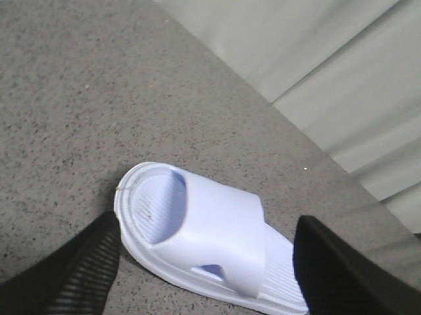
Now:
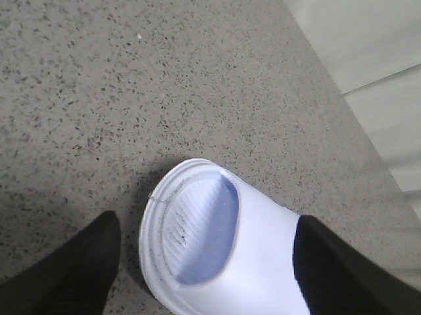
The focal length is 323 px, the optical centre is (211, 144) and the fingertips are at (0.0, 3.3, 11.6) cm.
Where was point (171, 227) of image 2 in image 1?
[138, 208]
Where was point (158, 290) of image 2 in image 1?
[135, 250]
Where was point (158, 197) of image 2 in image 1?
[122, 187]
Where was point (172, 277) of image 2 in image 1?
[144, 239]
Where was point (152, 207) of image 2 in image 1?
[119, 195]
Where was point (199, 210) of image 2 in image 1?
[159, 198]
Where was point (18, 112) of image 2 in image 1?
[10, 149]
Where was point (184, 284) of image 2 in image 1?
[154, 243]
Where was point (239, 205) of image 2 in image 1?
[186, 186]
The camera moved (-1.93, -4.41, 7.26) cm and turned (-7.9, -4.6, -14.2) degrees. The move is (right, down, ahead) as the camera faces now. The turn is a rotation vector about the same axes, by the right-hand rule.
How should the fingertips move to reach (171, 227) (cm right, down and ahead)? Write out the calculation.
In image 1: (138, 208)
Lens distortion: small
Without the rotation = (138, 208) rotated by (7.9, 4.6, 14.2) degrees = (158, 146)
Shift in y = 146 − 227 = -81 px
Pixels from centre = 146 − 144 = 2 px
Depth = (focal length × move down − pixels from centre × move ahead) ÷ shift = (323 × (-4.41) − 2 × 7.26) ÷ (-81) = (-1424.43 − 14.52) ÷ (-81) = -1438.95 ÷ (-81) = 17.8 cm
Right of the camera = (x − centre x) × depth ÷ focal length = (171 − 211) × 17.8 ÷ 323 = -2.2 cm
Down from the camera = (y − centre y) × depth ÷ focal length = (227 − 144) × 17.8 ÷ 323 = 4.6 cm
Offset = (right, down, depth) − fingertips = (-2.2, 4.6, 17.8) − (0.0, 3.3, 11.6) = (-2.2, 1.3, 6.2) cm
Is that point where the fingertips would close? no
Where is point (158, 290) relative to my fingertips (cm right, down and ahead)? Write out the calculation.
In image 1: (135, 250)
Lens distortion: small
Without the rotation = (135, 250) rotated by (7.9, 4.6, 14.2) degrees = (147, 184)
Shift in y = 184 − 290 = -106 px
Pixels from centre = 184 − 144 = 40 px
Depth = (focal length × move down − pixels from centre × move ahead) ÷ shift = (323 × (-4.41) − 40 × 7.26) ÷ (-106) = (-1424.43 − 290.4) ÷ (-106) = -1714.83 ÷ (-106) = 16.2 cm
Right of the camera = (x − centre x) × depth ÷ focal length = (158 − 211) × 16.2 ÷ 323 = -2.7 cm
Down from the camera = (y − centre y) × depth ÷ focal length = (290 − 144) × 16.2 ÷ 323 = 7.3 cm
Offset = (right, down, depth) − fingertips = (-2.7, 7.3, 16.2) − (0.0, 3.3, 11.6) = (-2.7, 4.0, 4.6) cm
Is that point where the fingertips would close? no
